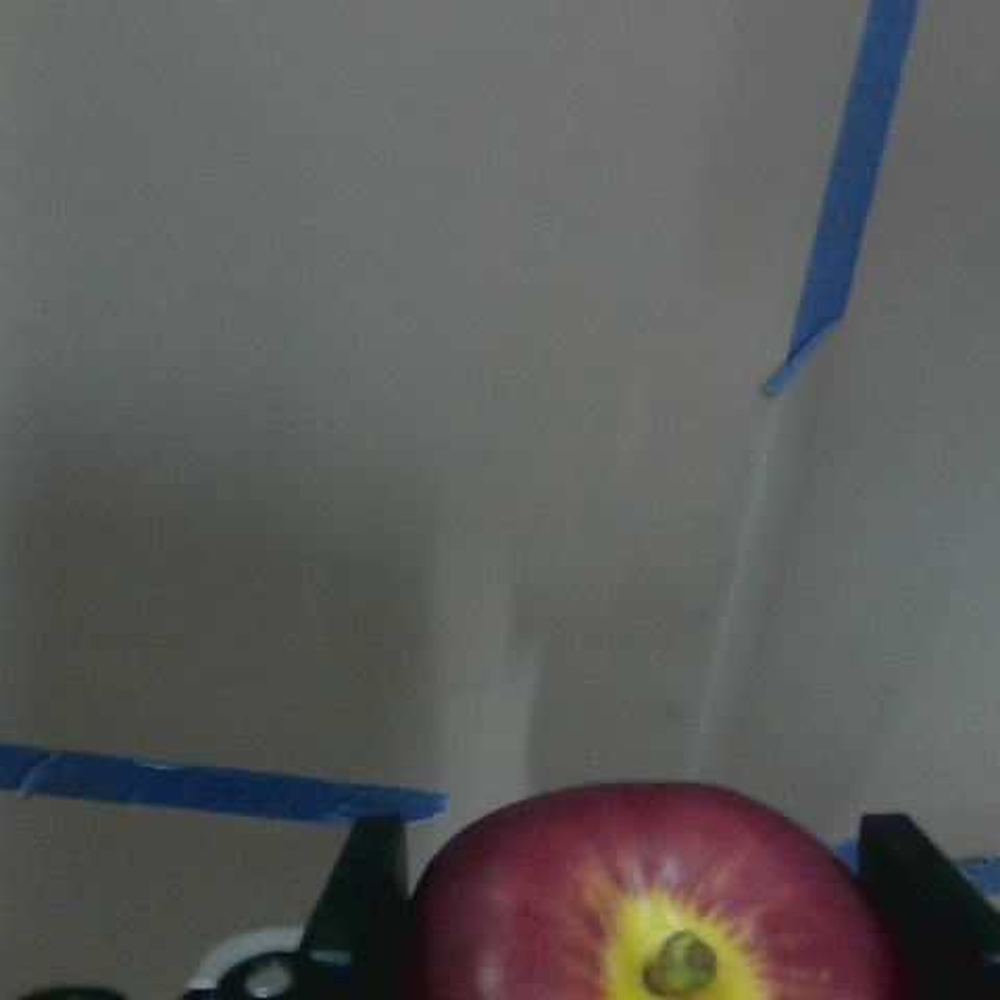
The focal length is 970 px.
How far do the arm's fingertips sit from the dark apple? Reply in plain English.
approx 2 cm
